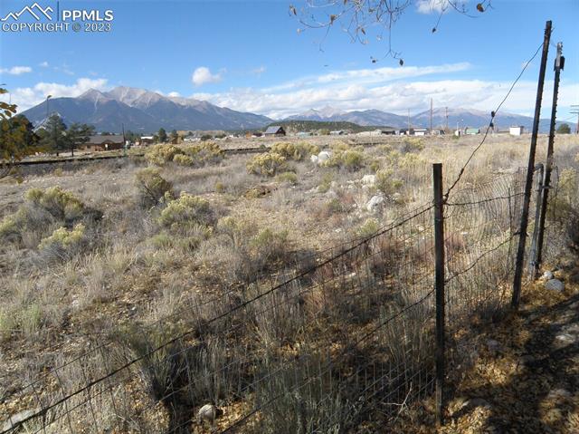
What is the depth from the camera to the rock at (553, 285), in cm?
443.7
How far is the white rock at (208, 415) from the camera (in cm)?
243.8
